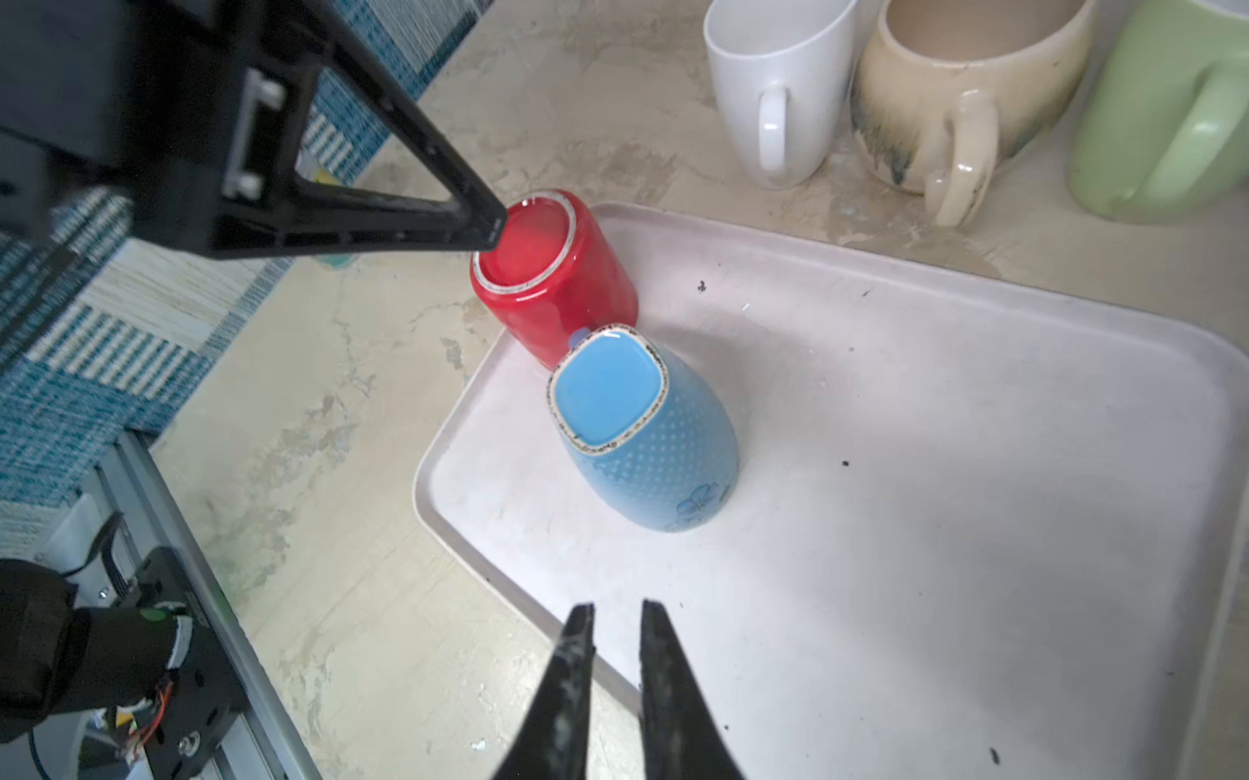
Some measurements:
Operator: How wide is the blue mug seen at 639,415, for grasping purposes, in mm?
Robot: 69
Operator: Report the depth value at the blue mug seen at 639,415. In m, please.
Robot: 0.186
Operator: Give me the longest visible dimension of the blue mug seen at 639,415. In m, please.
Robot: 0.111
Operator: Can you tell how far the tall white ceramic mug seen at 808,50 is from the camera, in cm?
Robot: 22.6
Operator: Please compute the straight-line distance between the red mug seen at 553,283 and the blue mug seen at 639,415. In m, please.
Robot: 0.104
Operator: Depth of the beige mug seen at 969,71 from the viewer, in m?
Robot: 0.199
